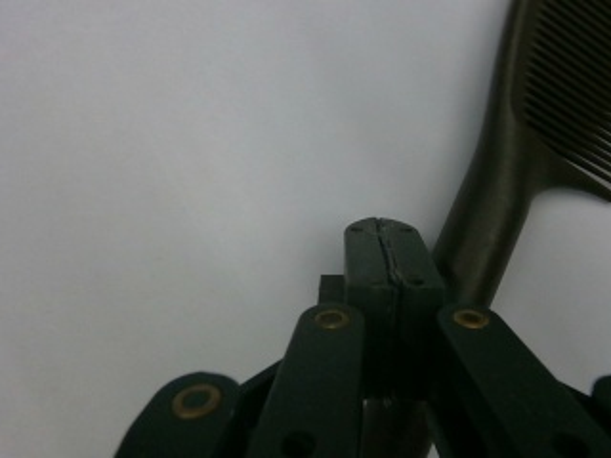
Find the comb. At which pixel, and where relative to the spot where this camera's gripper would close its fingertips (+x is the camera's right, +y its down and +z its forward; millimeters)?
[512,161], offset (38, -25, -3)

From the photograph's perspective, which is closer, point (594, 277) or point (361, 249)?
point (361, 249)

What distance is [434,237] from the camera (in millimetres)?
113

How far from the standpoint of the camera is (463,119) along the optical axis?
11.6cm

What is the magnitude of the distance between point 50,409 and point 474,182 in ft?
0.431

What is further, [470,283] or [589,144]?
[589,144]

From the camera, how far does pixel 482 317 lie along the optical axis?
0.221ft

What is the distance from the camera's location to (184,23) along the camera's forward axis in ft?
0.418

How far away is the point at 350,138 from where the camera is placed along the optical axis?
11.9cm

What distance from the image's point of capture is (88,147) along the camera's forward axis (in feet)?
0.414

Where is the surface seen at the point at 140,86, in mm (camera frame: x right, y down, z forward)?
(-48, -42, 127)

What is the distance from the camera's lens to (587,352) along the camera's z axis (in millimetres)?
106

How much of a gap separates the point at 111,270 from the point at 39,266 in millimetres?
21

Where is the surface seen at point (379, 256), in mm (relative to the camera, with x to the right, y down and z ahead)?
(15, 6, 82)

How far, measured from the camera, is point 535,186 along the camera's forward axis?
0.358 ft

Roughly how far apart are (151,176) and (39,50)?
5.3cm

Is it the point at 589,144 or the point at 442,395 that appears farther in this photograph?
the point at 589,144
